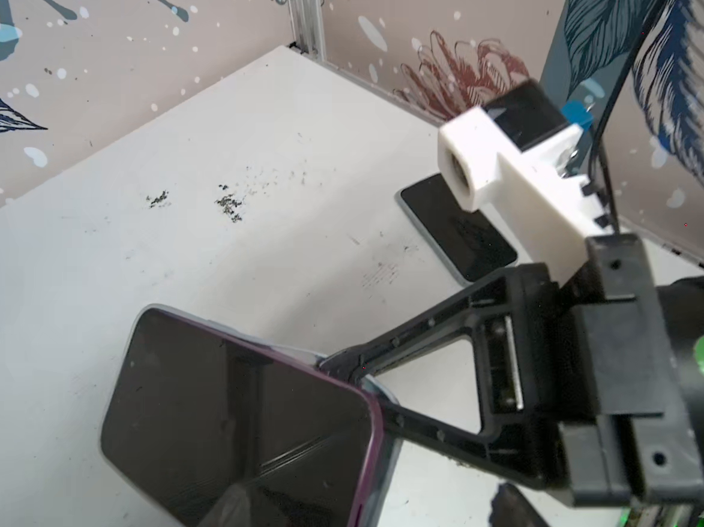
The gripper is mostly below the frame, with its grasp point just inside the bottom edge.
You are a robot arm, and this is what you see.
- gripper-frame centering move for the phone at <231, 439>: left by 2.0 in and down by 1.5 in
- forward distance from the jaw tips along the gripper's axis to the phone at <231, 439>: 2.1 in
